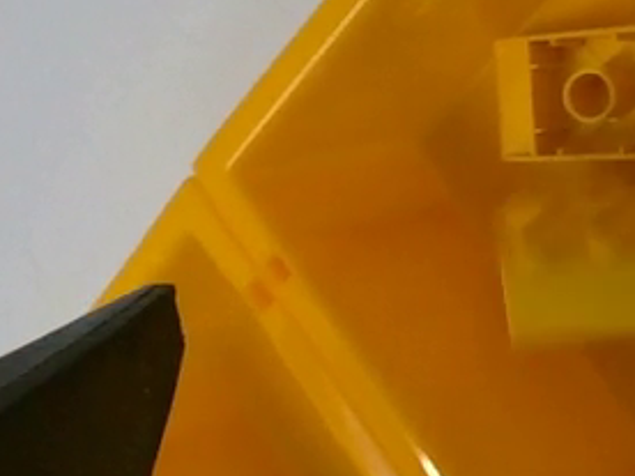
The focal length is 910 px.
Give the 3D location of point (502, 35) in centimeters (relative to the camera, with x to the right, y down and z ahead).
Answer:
(4.9, -5.4, 23.3)

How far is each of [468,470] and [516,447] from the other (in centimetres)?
1.8

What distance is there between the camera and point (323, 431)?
314 mm

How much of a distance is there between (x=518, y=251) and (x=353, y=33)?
2.44 inches

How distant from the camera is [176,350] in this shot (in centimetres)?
15.5

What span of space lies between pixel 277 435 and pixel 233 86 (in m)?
0.122

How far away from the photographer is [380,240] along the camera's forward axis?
227 mm

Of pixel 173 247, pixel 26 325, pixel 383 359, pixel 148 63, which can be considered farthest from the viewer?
pixel 26 325

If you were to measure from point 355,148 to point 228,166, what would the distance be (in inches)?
1.46

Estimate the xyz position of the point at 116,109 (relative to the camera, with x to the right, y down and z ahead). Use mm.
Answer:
(-75, -49, 353)

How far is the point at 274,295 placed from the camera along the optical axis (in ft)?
0.693

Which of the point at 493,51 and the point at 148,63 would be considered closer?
the point at 493,51

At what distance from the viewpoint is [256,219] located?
0.211 metres

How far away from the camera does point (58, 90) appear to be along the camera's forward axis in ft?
1.219

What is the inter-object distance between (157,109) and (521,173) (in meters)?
0.150

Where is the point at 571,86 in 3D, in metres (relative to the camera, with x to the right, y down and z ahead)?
(0.060, -0.036, 0.206)

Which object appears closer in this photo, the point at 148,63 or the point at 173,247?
the point at 173,247

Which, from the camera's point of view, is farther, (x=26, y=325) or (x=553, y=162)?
(x=26, y=325)

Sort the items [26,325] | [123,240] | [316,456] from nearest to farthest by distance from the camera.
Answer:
[316,456] → [123,240] → [26,325]

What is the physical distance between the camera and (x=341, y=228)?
0.725 feet

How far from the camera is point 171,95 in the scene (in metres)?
0.333

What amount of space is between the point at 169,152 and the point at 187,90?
25mm

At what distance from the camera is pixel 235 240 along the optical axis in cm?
21.6
